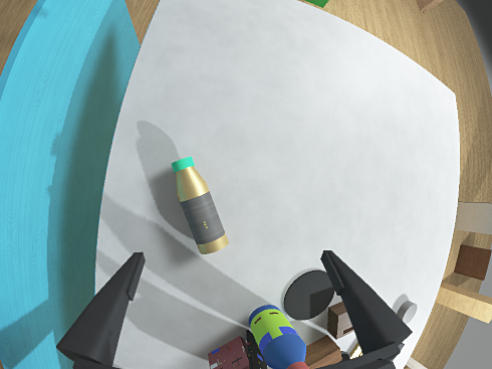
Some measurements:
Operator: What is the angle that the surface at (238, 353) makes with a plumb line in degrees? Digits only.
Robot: 0
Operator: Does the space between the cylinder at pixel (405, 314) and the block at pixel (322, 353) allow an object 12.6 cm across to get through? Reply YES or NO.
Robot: YES
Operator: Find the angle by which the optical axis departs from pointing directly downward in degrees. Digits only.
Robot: 13
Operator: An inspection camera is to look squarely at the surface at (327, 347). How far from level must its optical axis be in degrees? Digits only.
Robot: 1
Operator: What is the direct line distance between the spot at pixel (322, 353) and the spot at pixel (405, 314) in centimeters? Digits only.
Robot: 25.9
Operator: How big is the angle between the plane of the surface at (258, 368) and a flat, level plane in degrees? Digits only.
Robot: 79
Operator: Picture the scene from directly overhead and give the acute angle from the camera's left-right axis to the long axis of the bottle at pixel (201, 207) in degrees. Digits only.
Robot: 70
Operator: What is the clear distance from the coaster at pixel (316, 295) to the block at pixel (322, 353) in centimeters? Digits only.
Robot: 7.0
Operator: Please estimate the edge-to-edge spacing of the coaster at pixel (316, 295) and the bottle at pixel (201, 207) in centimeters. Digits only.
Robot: 14.5
